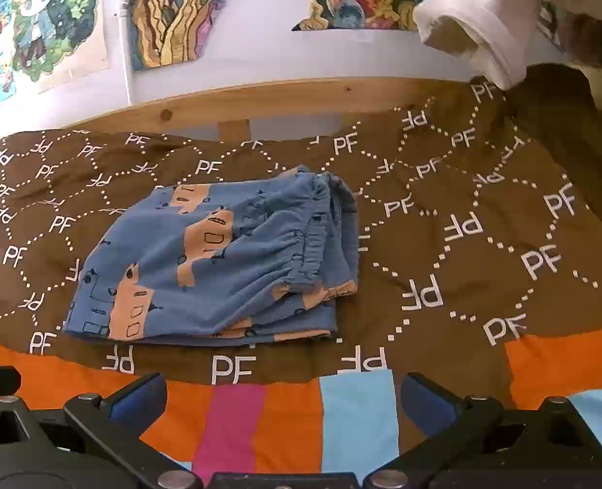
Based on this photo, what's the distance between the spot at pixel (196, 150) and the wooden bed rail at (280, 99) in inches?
~5.7 inches.
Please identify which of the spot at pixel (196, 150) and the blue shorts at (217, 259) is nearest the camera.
The blue shorts at (217, 259).
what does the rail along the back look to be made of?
It looks like light-colored wood.
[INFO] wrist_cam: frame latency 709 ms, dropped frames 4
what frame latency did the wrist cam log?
709 ms
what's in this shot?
A folded blue garment with an orange print lies on a brown cover patterned with PF letters and edged with bright color blocks, with dark gripper parts at the bottom of the frame.
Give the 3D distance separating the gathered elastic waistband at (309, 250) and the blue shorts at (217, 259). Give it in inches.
~2.8 inches.
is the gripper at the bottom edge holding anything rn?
No, the gripper fingers at the bottom look open and empty.
